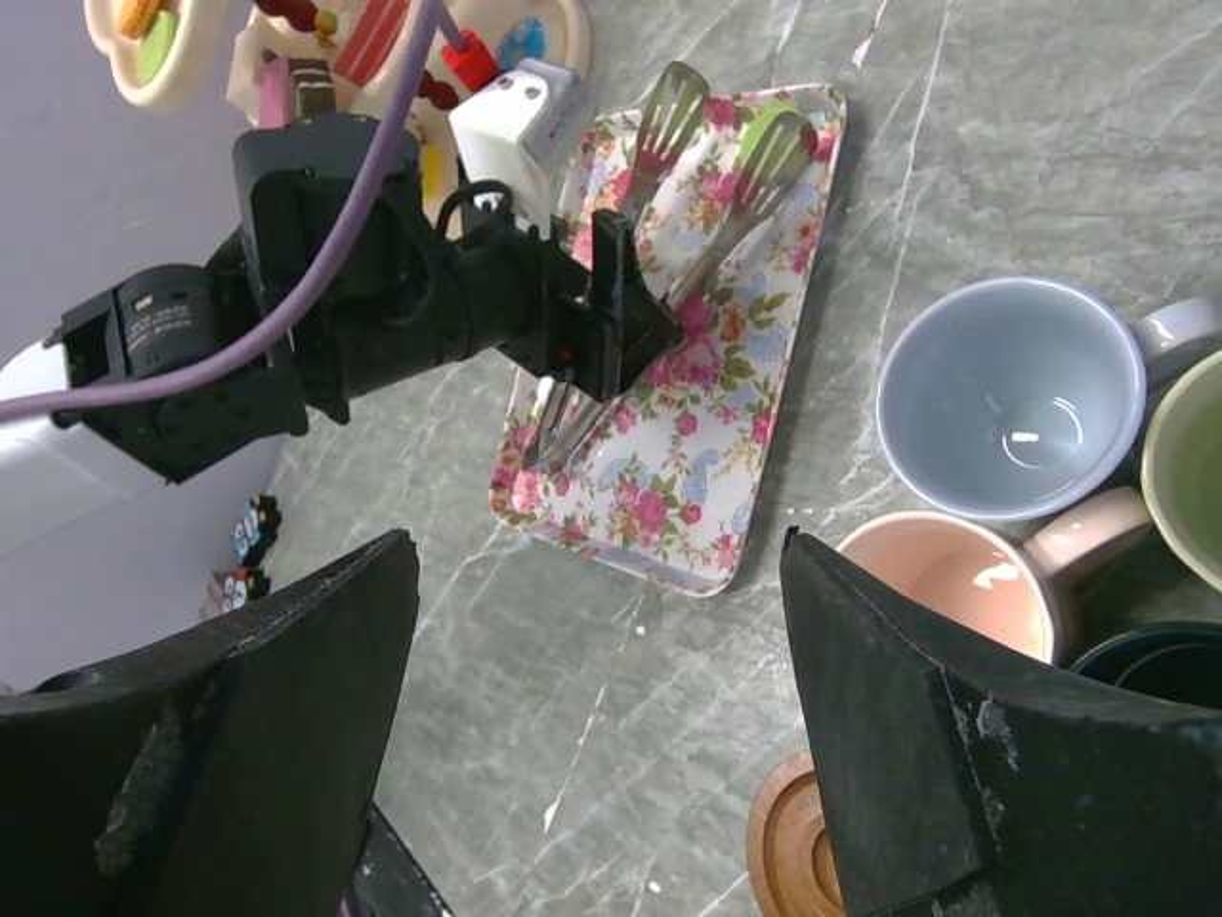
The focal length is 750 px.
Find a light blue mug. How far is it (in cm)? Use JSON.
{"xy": [1016, 383], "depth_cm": 30.3}
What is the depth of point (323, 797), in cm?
10.3
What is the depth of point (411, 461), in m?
0.639
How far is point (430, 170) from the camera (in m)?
0.636
